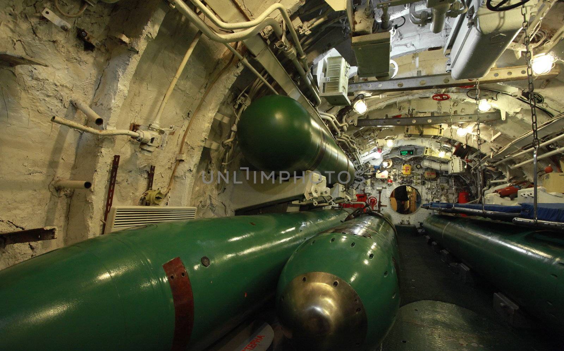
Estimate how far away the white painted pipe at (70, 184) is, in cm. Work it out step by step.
Opposite edges: (53, 184), (92, 185)
Physical size: about 27.4 cm
Size in the image = sqrt((92 - 53)^2 + (185 - 184)^2) = 39 px
Focal length: about 250 px
Distance from the camera = focal length * physical size / size in the image = 250 * 27.4 / 39 = 175.6 cm
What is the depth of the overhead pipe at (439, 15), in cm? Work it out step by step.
Opposite edges: (443, 1), (433, 33)
Physical size: about 34.5 cm
Size in the image = sqrt((443 - 433)^2 + (33 - 1)^2) = 34 px
Distance from the camera = focal length * physical size / size in the image = 250 * 34.5 / 34 = 253.7 cm
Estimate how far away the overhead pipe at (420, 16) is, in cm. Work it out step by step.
Opposite edges: (408, 9), (430, 21)
Physical size: about 30.6 cm
Size in the image = sqrt((430 - 408)^2 + (21 - 9)^2) = 25 px
Distance from the camera = focal length * physical size / size in the image = 250 * 30.6 / 25 = 306.0 cm
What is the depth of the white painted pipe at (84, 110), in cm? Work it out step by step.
Opposite edges: (71, 98), (102, 125)
Physical size: about 29.1 cm
Size in the image = sqrt((102 - 71)^2 + (125 - 98)^2) = 41 px
Distance from the camera = focal length * physical size / size in the image = 250 * 29.1 / 41 = 177.4 cm
